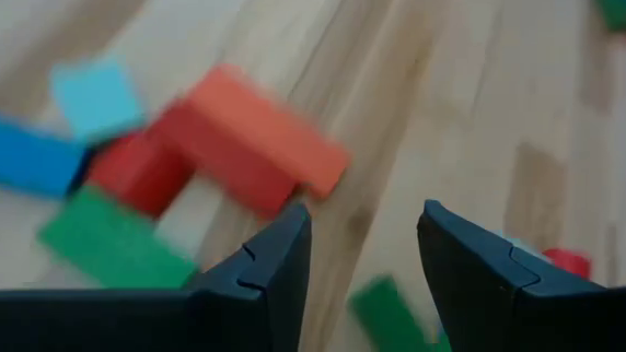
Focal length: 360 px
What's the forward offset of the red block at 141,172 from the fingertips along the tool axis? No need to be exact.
Approx. 5 cm
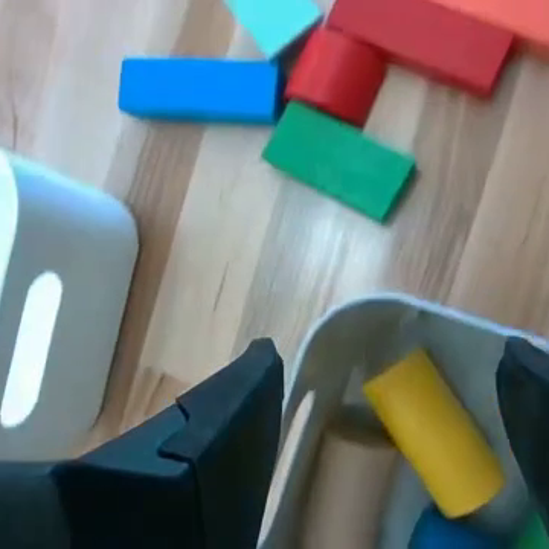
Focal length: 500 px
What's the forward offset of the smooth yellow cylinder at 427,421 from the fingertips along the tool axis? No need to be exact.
Approx. 6 cm
